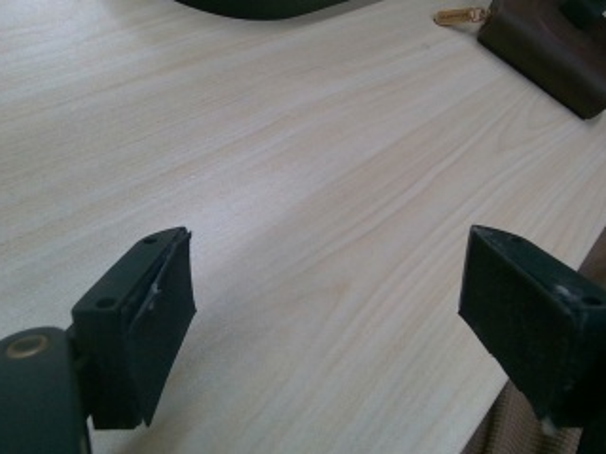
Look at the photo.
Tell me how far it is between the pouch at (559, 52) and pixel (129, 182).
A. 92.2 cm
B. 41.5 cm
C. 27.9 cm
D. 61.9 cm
C.
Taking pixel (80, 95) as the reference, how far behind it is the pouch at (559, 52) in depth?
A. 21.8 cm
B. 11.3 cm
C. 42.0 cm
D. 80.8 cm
B.
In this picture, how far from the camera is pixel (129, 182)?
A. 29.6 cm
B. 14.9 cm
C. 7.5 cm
B.
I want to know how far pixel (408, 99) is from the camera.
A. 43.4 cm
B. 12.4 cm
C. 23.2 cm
C.
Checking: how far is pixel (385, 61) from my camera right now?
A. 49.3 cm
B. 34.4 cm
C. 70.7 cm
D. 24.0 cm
D.
